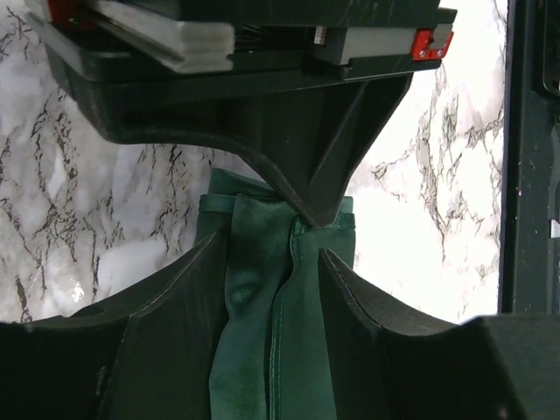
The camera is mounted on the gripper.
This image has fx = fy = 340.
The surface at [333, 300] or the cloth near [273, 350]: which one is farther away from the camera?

the cloth near [273, 350]

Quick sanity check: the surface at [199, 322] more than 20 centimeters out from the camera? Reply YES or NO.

NO

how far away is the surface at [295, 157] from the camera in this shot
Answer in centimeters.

around 12.1 centimeters

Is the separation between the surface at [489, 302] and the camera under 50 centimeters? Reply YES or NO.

YES

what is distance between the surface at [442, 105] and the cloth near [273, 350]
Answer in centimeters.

around 21.2 centimeters

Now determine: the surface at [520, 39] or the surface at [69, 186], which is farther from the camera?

the surface at [520, 39]

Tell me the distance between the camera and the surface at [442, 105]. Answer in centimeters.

around 25.4 centimeters

